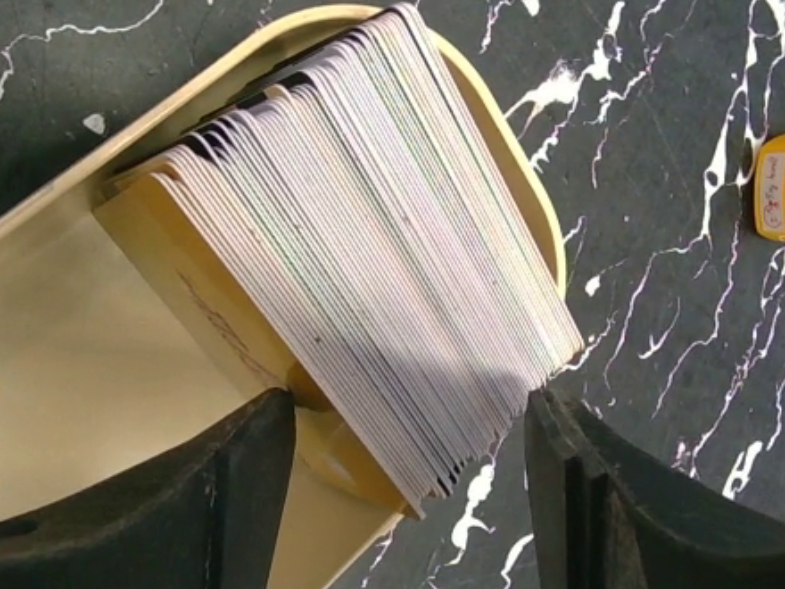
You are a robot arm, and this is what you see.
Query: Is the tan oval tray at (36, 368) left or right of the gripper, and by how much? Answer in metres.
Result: 0.084 left
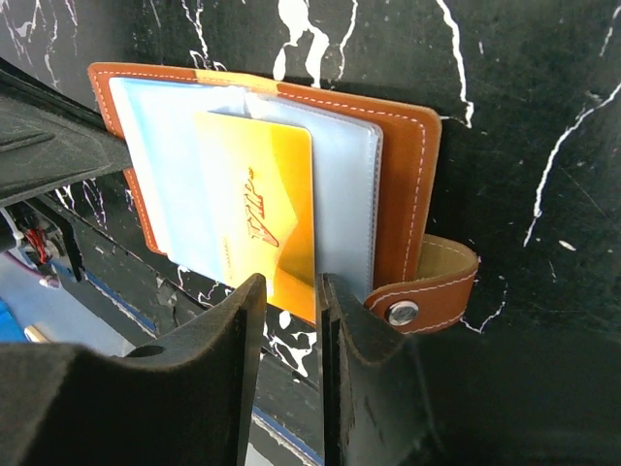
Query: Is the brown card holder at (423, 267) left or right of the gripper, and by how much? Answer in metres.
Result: 0.045 right
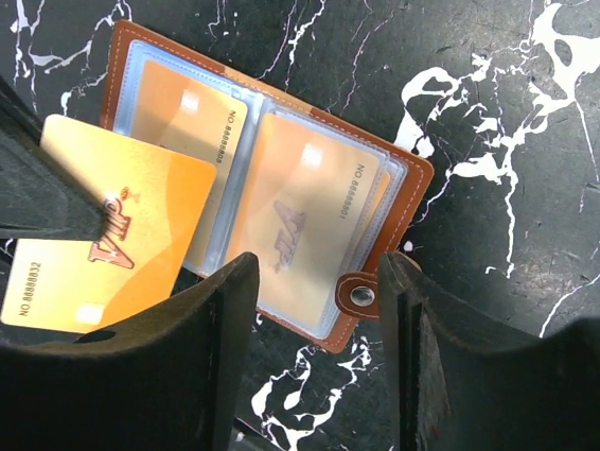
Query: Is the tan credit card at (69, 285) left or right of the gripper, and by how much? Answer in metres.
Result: 0.092 left
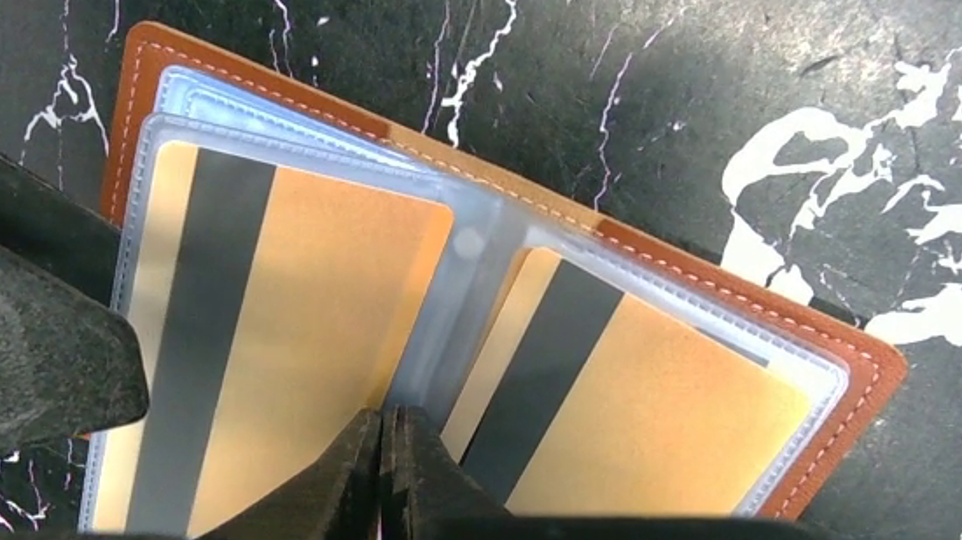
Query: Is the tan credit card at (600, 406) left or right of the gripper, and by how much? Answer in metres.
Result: 0.041 right
